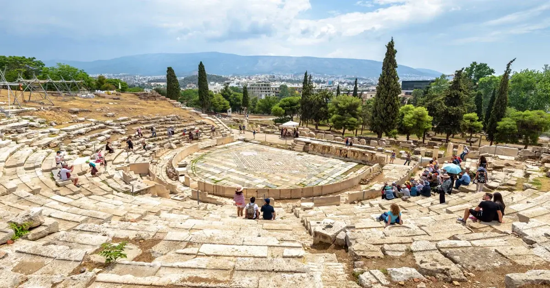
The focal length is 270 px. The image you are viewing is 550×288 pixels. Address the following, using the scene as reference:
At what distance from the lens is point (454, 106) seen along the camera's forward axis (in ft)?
109

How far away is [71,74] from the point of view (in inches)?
2206

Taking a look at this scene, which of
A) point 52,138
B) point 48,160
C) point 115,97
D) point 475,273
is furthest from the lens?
point 115,97

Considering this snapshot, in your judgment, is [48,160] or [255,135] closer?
[48,160]

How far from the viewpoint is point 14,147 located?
16.2 meters

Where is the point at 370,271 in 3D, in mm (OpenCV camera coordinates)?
(1718, 2305, 4883)

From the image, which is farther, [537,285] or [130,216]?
[130,216]

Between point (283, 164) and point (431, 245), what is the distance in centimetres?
1577

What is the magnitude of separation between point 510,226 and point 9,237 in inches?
487

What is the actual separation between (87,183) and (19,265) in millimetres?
9356

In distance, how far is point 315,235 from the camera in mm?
7012

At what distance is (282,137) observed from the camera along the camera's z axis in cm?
3238

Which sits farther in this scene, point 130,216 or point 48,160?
point 48,160

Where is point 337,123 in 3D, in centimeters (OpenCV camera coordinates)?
(823, -268, 3556)

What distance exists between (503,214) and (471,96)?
174ft

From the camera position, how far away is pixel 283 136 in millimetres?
32406

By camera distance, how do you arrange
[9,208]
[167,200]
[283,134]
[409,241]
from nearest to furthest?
1. [409,241]
2. [9,208]
3. [167,200]
4. [283,134]

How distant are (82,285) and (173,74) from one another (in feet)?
181

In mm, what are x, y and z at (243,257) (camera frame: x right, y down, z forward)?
(-650, 2339, 5598)

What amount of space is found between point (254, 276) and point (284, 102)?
55.6 m

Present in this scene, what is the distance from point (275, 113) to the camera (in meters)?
57.8

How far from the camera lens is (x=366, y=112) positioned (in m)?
38.7

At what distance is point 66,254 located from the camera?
17.1ft
